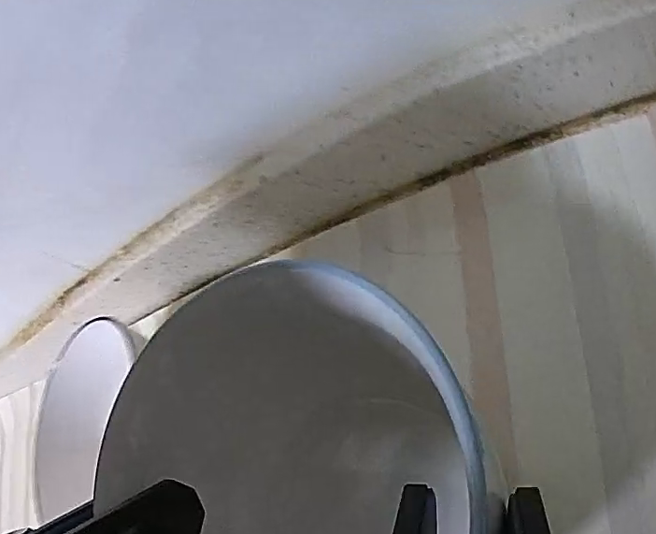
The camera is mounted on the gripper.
<question>Need depth of the spot at 652,222 from the camera.
A: 24.8 cm
B: 11.2 cm
C: 16.6 cm</question>
<answer>C</answer>
<question>Which one is closer to the lens, the spot at 66,371 or the spot at 575,7, in this image?
A: the spot at 66,371
B: the spot at 575,7</question>
<answer>B</answer>
<question>Work out whether the spot at 636,506 or the spot at 275,506 is the more distant one.
A: the spot at 275,506
B: the spot at 636,506</question>
<answer>A</answer>
